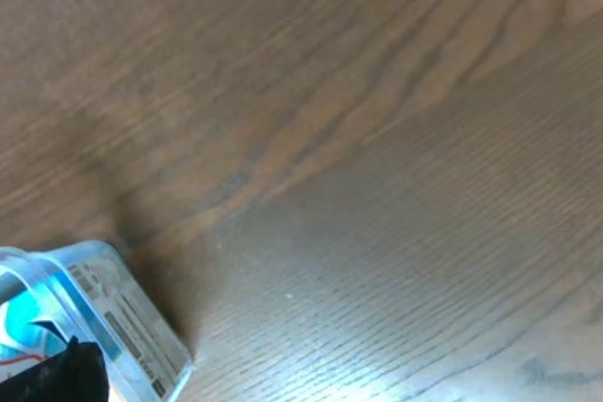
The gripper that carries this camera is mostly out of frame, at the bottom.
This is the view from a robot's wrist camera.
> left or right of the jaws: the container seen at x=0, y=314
left
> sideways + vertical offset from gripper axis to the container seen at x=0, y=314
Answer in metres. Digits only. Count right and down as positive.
[-0.215, 0.118]
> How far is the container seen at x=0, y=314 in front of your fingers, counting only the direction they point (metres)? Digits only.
0.175
